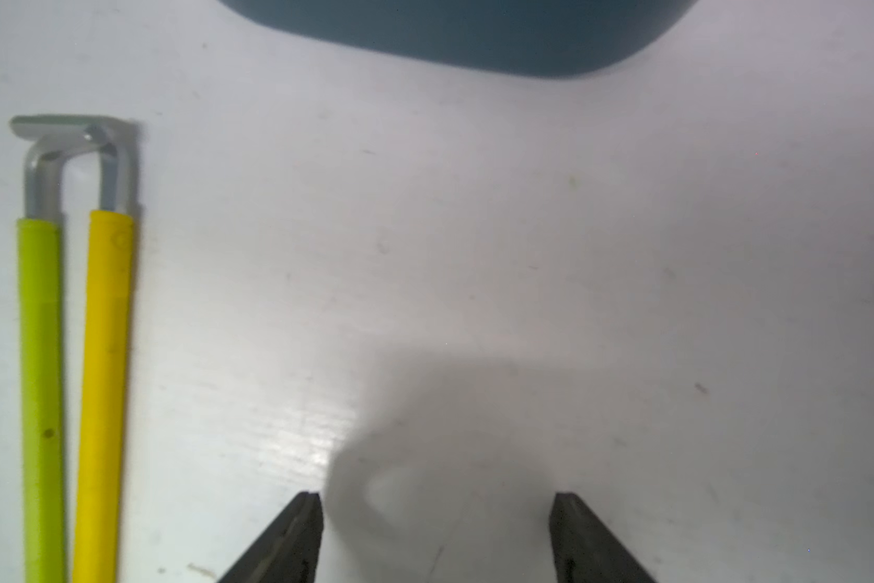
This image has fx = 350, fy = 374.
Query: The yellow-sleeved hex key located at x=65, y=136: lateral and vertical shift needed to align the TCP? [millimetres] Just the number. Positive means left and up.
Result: [112, 85]
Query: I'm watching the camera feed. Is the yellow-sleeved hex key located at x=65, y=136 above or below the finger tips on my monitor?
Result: above
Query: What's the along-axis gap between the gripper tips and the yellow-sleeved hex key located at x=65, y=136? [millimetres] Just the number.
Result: 55
